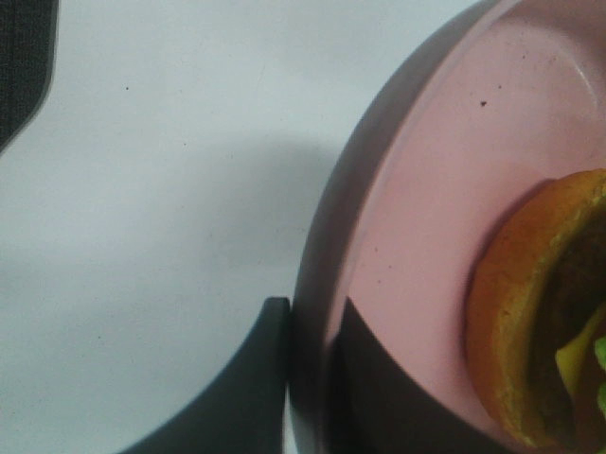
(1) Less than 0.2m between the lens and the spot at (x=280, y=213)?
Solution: no
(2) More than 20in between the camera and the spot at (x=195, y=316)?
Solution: no
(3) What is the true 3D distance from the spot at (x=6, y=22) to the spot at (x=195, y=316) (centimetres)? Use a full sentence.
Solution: From the spot at (x=6, y=22) to the spot at (x=195, y=316) it is 18.4cm.
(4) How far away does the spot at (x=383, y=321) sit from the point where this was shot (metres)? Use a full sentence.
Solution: The spot at (x=383, y=321) has a depth from the camera of 0.140m.
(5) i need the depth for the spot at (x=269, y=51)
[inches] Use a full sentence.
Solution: The spot at (x=269, y=51) is at a depth of 11.8in.
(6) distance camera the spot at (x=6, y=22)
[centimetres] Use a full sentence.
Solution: The range from the camera to the spot at (x=6, y=22) is 21.5cm.
